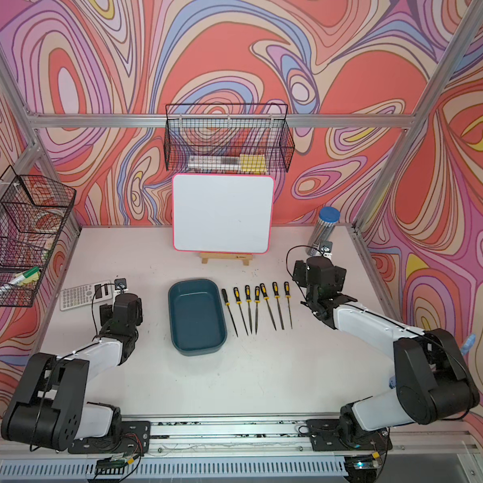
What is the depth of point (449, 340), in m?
0.465
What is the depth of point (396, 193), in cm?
103.6
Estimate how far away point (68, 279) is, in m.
1.101
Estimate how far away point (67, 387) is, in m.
0.446
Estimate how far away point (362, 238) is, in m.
1.242
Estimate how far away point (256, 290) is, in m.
1.018
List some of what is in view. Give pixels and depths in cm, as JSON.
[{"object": "yellow box in basket", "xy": [249, 164], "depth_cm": 83.4}, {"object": "aluminium frame back bar", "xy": [399, 121], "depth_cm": 91.2}, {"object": "pink framed whiteboard", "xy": [212, 213], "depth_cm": 102.6}]
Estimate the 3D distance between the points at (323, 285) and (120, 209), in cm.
83.6
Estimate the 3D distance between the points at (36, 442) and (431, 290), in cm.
101.3
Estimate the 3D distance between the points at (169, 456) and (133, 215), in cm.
85.0
